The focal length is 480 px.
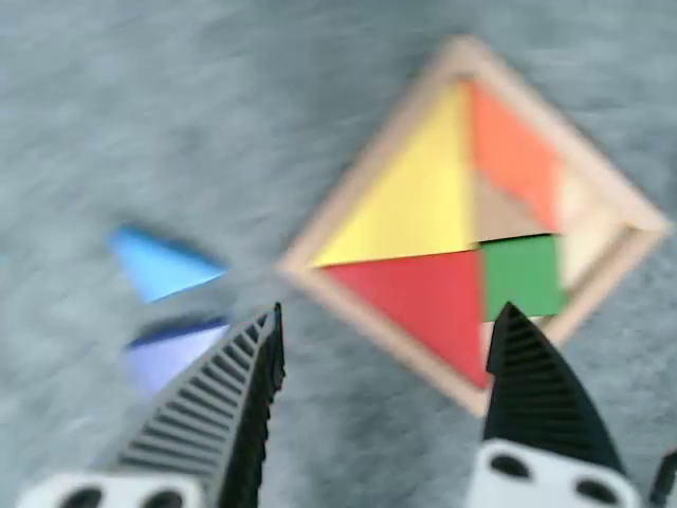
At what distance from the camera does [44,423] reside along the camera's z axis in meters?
0.252

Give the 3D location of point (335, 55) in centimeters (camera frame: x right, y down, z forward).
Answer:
(0.3, -7.6, 19.1)

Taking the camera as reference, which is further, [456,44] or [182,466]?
[456,44]

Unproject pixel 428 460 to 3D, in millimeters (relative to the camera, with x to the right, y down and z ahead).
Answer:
(52, 109, 248)

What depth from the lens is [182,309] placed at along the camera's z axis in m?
0.226

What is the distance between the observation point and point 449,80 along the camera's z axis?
0.620 ft

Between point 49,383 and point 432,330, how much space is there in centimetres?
19.1

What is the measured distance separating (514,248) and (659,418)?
13.0 cm

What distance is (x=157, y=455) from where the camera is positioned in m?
0.080

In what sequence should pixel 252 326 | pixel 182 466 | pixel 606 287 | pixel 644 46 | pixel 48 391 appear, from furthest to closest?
1. pixel 48 391
2. pixel 606 287
3. pixel 644 46
4. pixel 252 326
5. pixel 182 466

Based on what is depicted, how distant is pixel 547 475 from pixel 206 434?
5.5cm

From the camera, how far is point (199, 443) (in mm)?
82

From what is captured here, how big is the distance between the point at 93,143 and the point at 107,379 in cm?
11.6

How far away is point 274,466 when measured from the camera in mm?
253

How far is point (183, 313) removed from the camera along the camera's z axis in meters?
0.227

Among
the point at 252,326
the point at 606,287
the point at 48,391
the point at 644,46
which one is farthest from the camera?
the point at 48,391

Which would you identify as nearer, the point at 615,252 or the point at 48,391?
the point at 615,252

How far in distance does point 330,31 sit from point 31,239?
16.1 centimetres

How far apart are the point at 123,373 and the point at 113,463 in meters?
0.176

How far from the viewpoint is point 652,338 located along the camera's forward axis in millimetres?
220

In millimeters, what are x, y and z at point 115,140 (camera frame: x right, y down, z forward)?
(-91, -46, 207)

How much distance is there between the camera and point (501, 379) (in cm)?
9.5
